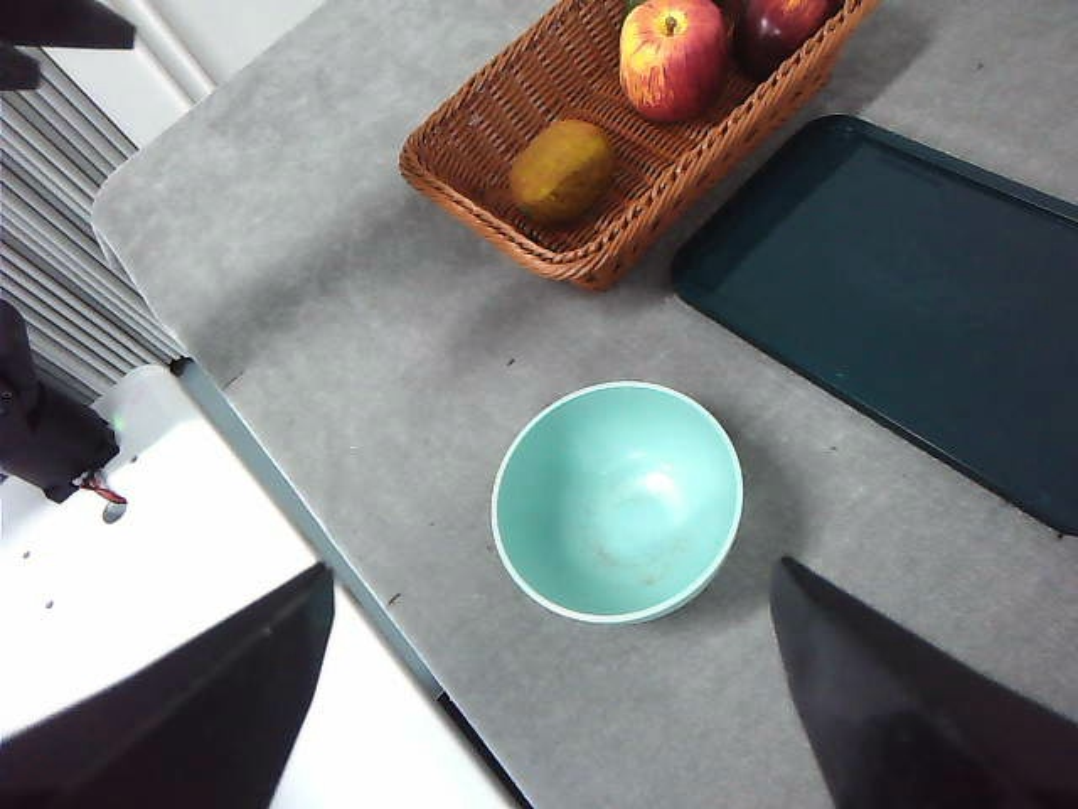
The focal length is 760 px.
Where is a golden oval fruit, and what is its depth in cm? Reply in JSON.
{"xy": [561, 167], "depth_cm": 46.9}
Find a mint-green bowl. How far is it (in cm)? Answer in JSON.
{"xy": [617, 501], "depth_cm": 41.0}
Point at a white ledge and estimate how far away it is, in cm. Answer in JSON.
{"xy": [186, 557], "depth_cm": 47.8}
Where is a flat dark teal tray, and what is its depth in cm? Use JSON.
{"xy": [910, 287], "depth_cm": 41.7}
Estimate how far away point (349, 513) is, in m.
0.46
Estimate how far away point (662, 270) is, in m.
0.48
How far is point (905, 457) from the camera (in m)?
0.38
